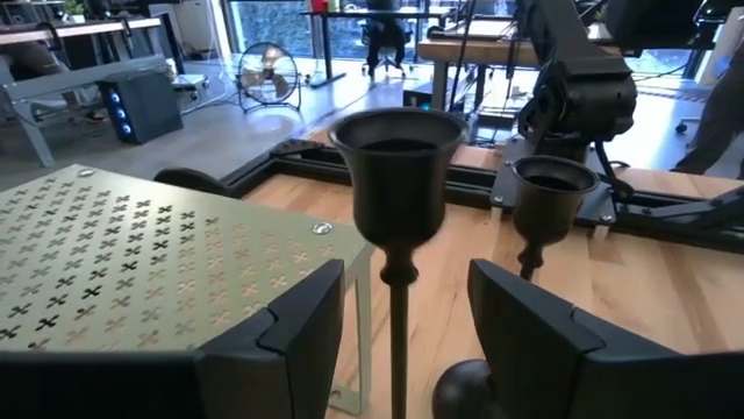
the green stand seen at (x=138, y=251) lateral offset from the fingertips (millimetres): left 114
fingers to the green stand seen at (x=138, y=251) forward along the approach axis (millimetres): 52
